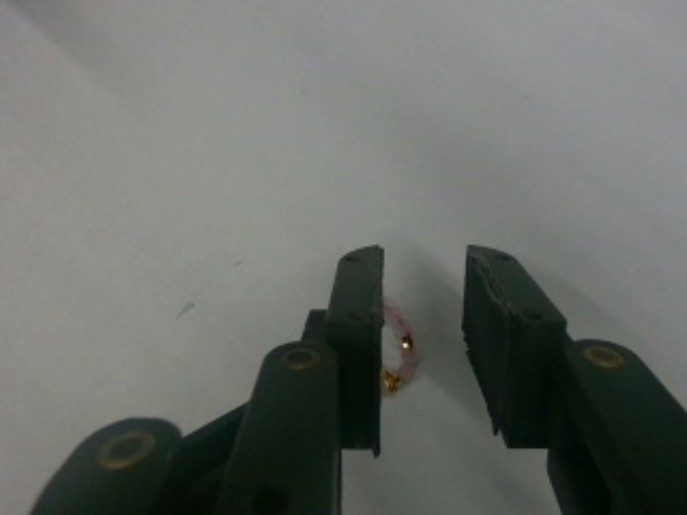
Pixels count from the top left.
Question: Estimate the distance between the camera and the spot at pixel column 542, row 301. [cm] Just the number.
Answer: 7.1

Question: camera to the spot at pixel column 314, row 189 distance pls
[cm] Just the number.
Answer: 12.2

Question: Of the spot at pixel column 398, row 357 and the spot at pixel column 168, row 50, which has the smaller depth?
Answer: spot at pixel column 398, row 357

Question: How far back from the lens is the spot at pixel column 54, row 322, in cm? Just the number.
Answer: 12.8

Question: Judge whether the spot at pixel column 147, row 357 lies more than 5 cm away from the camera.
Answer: yes

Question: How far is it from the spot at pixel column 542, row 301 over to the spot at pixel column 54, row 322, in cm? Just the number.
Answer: 12.2

